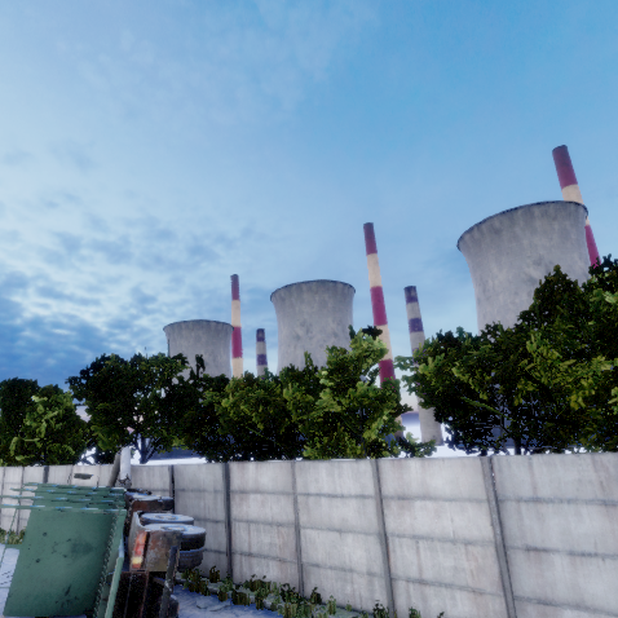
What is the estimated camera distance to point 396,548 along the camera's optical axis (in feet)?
33.4

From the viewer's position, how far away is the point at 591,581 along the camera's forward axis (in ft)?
26.4

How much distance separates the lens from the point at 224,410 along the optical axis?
685 inches

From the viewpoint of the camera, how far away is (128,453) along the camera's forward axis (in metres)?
17.3

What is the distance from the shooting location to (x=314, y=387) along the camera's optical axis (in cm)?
1600

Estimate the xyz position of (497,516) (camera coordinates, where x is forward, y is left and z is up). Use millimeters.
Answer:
(9059, -4091, -4583)

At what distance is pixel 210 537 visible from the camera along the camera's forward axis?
1375 centimetres

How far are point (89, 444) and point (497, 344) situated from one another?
31959 millimetres

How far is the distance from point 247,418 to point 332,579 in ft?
19.8

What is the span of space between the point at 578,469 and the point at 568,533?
1.28 meters

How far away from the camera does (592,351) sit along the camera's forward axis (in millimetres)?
12260

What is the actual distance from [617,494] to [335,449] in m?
7.09

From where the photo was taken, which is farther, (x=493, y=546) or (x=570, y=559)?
(x=493, y=546)

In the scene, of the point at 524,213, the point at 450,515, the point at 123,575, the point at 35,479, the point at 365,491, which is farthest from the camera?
the point at 524,213

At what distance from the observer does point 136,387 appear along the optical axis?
2077cm

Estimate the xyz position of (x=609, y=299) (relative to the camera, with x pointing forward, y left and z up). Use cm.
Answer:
(1148, -801, 20)

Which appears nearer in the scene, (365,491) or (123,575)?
(123,575)

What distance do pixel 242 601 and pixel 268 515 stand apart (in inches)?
92.2

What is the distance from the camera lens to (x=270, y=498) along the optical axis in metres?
12.7

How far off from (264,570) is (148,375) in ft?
52.1

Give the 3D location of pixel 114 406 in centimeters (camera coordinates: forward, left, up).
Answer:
(2176, 1059, -539)

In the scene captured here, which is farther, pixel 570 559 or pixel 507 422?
pixel 507 422

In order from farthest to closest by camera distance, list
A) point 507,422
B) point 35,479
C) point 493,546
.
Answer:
point 507,422 > point 35,479 > point 493,546
